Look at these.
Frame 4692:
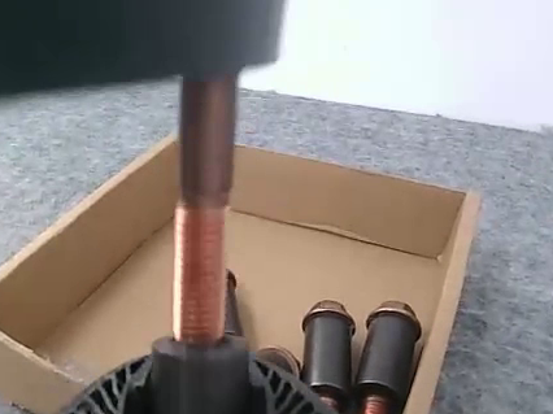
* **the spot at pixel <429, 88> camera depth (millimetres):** 402
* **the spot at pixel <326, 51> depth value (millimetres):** 415
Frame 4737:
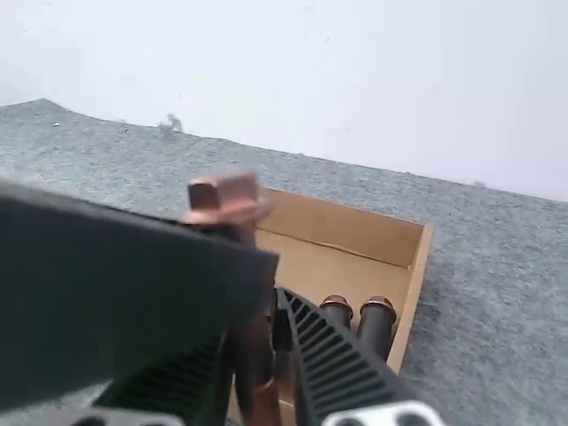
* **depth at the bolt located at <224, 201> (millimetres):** 84
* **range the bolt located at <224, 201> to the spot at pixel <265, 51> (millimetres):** 373
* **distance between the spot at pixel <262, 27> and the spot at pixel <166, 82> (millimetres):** 150
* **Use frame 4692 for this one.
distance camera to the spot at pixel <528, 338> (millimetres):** 237
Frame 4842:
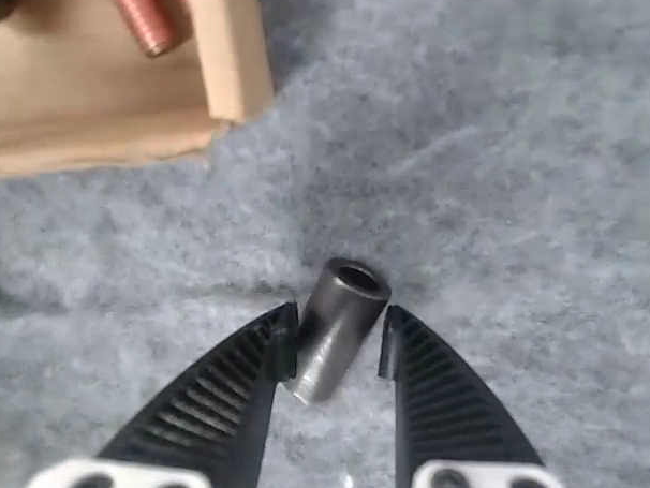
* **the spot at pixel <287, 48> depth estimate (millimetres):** 125
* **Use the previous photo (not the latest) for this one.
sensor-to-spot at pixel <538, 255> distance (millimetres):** 298
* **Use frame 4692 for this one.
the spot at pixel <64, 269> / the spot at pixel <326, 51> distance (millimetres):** 258
